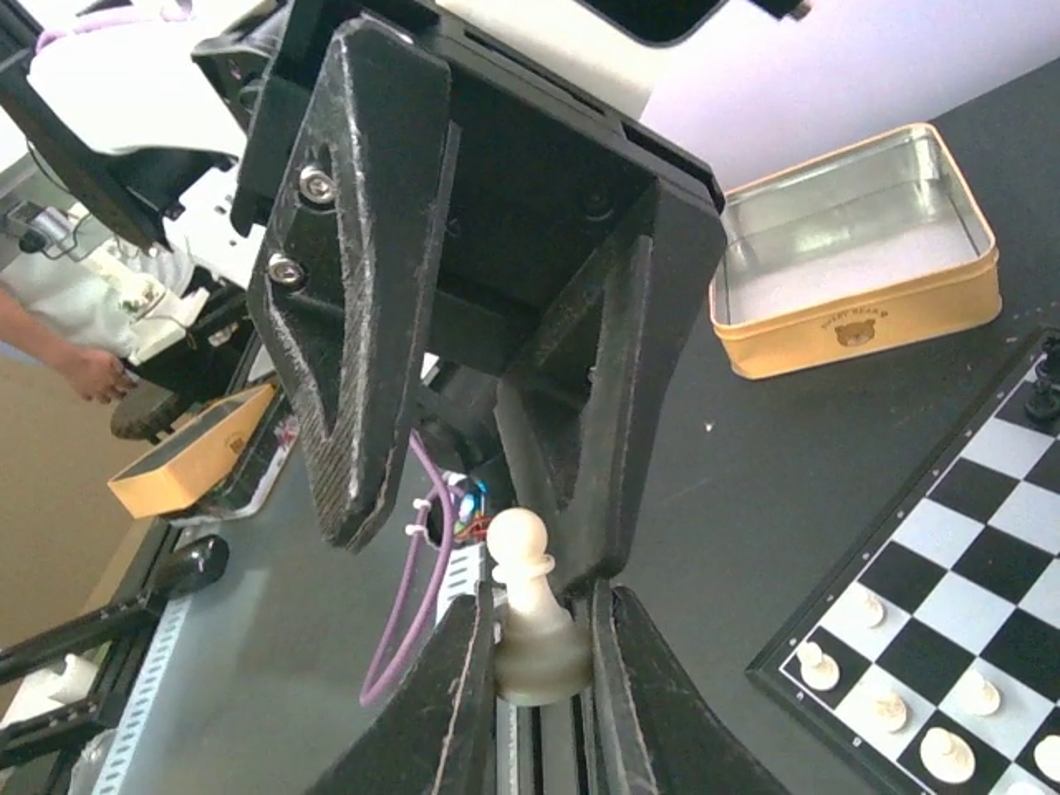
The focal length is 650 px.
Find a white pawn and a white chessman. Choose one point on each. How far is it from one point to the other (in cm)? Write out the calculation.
White pawn: at (819, 669), depth: about 33.0 cm
White chessman: at (542, 661), depth: about 8.6 cm
Gap in the image plane: about 18.2 cm
Depth gap = 33.0 - 8.6 = 24.4 cm
Straight-line distance = sqrt(gap in the image plane^2 + depth gap^2) = sqrt(18.2^2 + 24.4^2) = 30.4 cm
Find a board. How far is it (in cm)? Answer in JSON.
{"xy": [958, 563], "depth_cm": 33.0}
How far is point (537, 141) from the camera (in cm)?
12.3
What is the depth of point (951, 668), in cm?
30.3
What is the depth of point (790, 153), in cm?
67.6
